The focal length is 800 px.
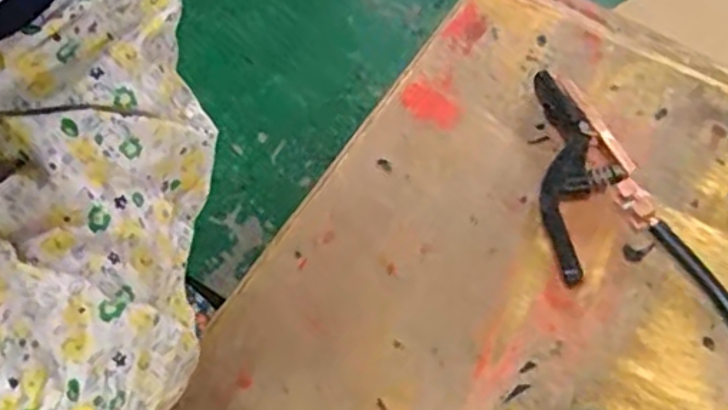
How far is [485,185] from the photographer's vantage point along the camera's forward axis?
0.424m

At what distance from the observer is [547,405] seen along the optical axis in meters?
0.372

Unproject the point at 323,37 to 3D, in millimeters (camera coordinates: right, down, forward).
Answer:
(-73, -306, 1458)

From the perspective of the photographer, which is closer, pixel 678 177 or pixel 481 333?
pixel 481 333

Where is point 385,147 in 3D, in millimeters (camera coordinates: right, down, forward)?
(12, -31, 434)

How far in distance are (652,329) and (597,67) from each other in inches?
6.27

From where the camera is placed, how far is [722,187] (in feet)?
1.412

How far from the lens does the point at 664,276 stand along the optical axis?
0.404m

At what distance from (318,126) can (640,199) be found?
98.7 cm

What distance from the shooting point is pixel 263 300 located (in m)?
0.392

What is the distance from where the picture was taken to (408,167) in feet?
1.400

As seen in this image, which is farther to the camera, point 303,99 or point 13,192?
point 303,99

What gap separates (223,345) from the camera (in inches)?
14.97

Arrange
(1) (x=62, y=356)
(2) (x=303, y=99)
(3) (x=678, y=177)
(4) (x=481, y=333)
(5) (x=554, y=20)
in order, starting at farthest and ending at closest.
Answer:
(2) (x=303, y=99)
(5) (x=554, y=20)
(3) (x=678, y=177)
(4) (x=481, y=333)
(1) (x=62, y=356)

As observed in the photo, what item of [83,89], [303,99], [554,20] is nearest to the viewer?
[83,89]

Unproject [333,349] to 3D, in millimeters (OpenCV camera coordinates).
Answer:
(-14, 68, 381)

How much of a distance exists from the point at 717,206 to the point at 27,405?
1.125ft

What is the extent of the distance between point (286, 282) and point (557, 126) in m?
0.170

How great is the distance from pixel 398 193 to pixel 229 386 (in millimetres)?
129

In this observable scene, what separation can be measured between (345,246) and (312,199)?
3.2 centimetres

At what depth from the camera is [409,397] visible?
37.1cm

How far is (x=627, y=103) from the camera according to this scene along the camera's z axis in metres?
0.457

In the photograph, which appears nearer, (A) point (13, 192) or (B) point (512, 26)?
(A) point (13, 192)
